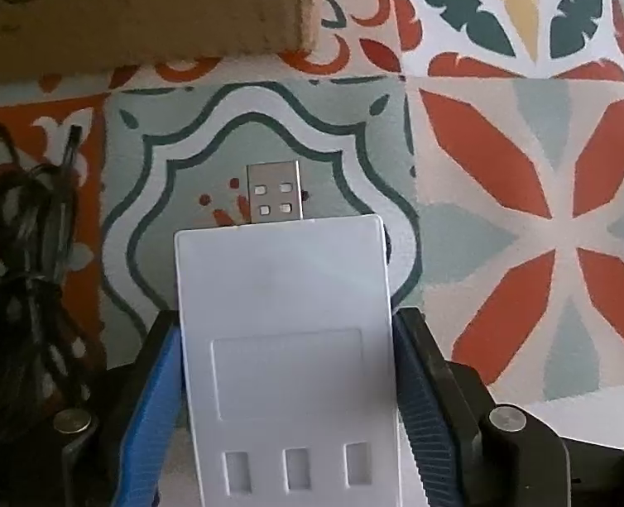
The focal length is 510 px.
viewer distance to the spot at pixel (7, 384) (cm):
11
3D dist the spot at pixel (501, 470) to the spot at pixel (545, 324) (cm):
8
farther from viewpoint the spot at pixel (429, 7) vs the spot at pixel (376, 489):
spot at pixel (429, 7)
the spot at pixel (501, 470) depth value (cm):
7
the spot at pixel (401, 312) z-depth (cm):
11
